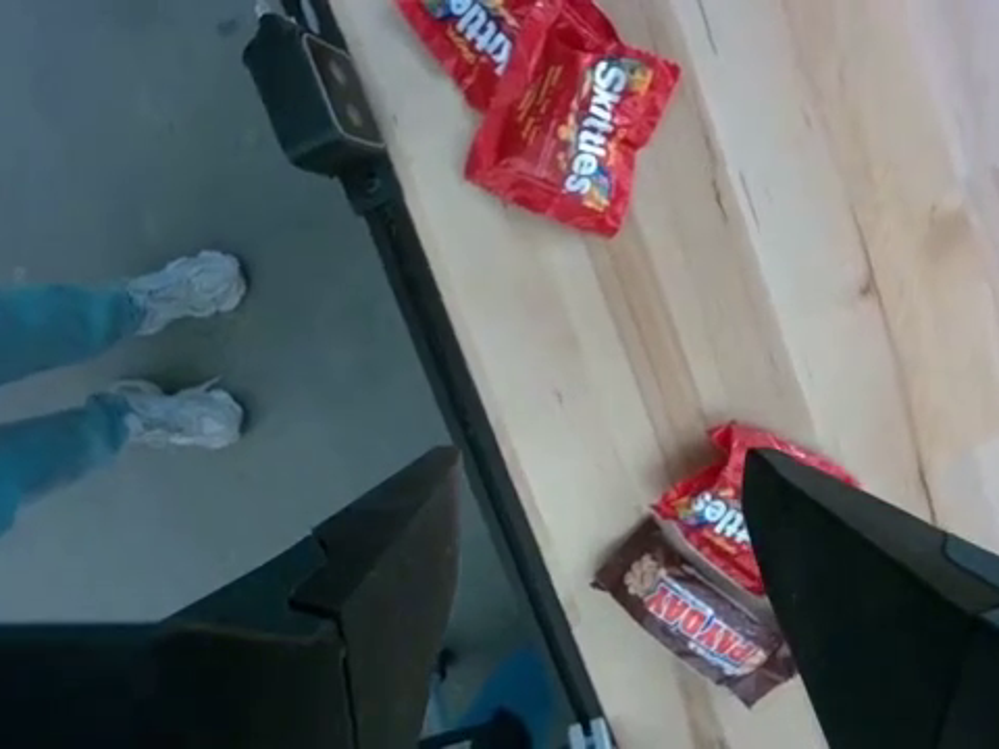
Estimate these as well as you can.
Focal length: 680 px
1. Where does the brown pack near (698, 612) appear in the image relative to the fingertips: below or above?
below
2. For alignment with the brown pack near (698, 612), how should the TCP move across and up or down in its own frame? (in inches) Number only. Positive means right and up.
(2.0, -6.0)
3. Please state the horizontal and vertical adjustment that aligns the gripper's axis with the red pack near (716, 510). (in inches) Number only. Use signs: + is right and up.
(2.3, -4.2)
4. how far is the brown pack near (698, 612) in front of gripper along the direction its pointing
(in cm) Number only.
15.0
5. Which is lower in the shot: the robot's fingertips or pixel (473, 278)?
the robot's fingertips
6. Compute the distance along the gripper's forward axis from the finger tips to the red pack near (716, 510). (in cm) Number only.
16.0
